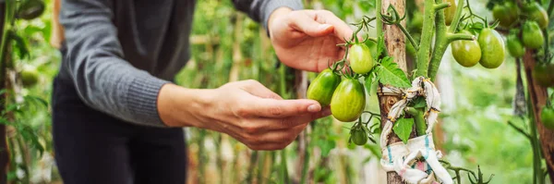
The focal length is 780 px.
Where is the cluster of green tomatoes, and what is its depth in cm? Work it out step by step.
Location: (345, 90)
Edge pixels: (347, 45), (350, 141)
Size in the image = √((350 − 347)² + (141 − 45)²) = 96 px
Real size ≈ 12.1 cm
Depth = focal length × real size ÷ size in the image = 780 × 12.1 ÷ 96 = 98.3 cm
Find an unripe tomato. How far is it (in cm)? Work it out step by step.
Location: (348, 101)
Edge pixels: (343, 121), (355, 79)
Size in the image = √((355 − 343)² + (121 − 79)²) = 44 px
Real size ≈ 5.5 cm
Depth = focal length × real size ÷ size in the image = 780 × 5.5 ÷ 44 = 97.5 cm
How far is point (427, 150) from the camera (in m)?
0.961
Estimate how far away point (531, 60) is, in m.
1.405
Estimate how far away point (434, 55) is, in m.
0.993
